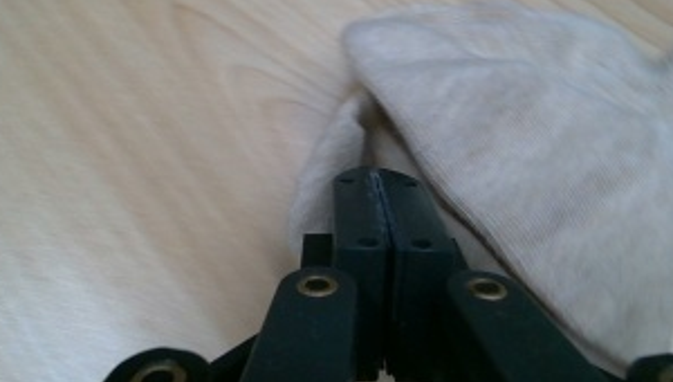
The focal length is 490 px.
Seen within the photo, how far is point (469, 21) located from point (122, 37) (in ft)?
0.33

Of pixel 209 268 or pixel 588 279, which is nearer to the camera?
pixel 588 279

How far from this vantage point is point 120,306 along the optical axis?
106mm

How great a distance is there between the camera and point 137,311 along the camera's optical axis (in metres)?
0.10

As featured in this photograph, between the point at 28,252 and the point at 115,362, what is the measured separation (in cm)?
3.5

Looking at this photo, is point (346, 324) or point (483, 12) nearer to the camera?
point (346, 324)

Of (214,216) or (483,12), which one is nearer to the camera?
(214,216)

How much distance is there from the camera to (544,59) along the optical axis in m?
0.13

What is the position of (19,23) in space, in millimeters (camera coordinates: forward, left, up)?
(142, 94, 49)

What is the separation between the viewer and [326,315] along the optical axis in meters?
0.06

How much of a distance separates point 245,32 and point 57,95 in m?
0.05

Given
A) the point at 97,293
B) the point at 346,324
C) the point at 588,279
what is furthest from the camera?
the point at 97,293

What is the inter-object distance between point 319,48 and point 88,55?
0.07m

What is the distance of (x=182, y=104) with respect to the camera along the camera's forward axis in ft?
0.43

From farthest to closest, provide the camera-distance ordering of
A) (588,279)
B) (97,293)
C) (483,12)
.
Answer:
(483,12)
(97,293)
(588,279)

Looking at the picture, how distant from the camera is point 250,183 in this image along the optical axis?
0.395ft

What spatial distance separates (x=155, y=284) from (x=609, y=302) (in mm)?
91

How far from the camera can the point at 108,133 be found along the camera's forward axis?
0.413ft

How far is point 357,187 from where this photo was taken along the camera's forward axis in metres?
0.09

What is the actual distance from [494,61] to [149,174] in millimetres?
89

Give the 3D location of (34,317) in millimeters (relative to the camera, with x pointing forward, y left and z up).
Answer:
(104, 65, -27)

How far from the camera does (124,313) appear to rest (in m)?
0.10

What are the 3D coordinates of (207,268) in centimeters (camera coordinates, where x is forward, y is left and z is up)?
(11.0, 2.9, -1.8)
